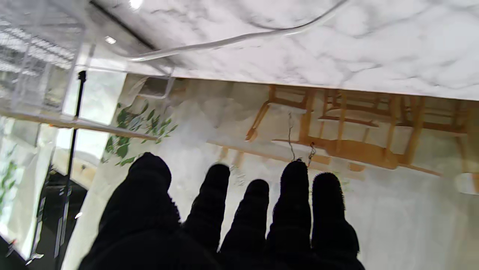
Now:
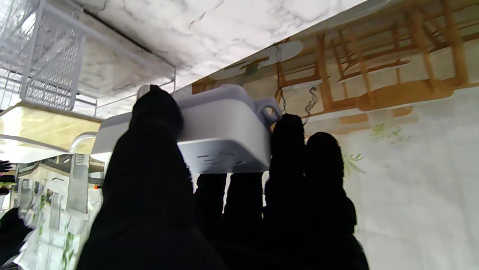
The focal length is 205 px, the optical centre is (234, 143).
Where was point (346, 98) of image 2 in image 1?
[319, 137]
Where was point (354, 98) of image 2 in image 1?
[326, 140]
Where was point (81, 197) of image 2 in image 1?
[31, 128]
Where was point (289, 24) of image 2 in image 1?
[294, 79]
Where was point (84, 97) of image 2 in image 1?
[59, 49]
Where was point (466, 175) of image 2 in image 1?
[377, 233]
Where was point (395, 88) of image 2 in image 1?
[359, 145]
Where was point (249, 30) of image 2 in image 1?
[258, 70]
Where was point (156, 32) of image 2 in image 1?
[165, 40]
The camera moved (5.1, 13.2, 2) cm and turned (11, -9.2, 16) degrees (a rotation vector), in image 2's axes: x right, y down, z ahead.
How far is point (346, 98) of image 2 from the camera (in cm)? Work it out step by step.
Match in image 1: (319, 137)
Lens distortion: small
With the camera's turn undone = (319, 137) rotated by (-11, 9.2, -16) degrees = (361, 147)
Shift in y = 147 − 98 = 49 px
Pixels from centre = 147 − 143 = 4 px
Depth = (focal length × move down − pixels from centre × move ahead) ÷ shift = (205 × 13.2 − 4 × 2) ÷ 49 = (2706 − 8) ÷ 49 = 2698 ÷ 49 = 55.1 cm
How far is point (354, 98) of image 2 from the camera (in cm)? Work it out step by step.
Match in image 1: (326, 140)
Lens distortion: small
With the camera's turn undone = (326, 140) rotated by (-11, 9.2, -16) degrees = (370, 148)
Shift in y = 148 − 98 = 50 px
Pixels from centre = 148 − 143 = 5 px
Depth = (focal length × move down − pixels from centre × move ahead) ÷ shift = (205 × 13.2 − 5 × 2) ÷ 50 = (2706 − 10) ÷ 50 = 2696 ÷ 50 = 53.9 cm
